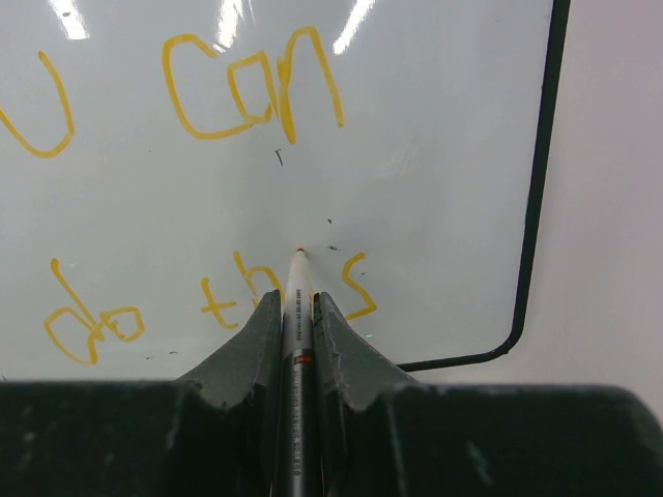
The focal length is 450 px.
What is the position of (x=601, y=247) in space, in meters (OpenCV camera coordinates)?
(0.183, 0.000, 0.315)

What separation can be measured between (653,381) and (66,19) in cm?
35.4

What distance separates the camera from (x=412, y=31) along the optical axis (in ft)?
0.570

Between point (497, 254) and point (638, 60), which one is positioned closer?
point (497, 254)

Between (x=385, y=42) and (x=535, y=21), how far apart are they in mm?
58

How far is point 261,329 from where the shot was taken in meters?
0.106

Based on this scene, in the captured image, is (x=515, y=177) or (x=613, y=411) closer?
(x=613, y=411)

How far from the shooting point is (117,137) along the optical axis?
181mm

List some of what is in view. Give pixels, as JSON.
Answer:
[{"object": "marker", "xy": [297, 278]}]

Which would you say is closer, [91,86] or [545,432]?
[545,432]

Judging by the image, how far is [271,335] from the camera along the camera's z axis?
0.103 m

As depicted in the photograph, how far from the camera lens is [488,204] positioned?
0.213 meters

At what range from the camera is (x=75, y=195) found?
19.1cm

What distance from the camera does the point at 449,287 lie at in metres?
0.233

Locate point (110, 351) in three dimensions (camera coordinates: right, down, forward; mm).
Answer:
(-120, 56, 235)

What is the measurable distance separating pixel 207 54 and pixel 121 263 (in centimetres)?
10.6

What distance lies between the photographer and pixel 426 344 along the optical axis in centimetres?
25.0

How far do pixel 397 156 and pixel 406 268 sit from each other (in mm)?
58
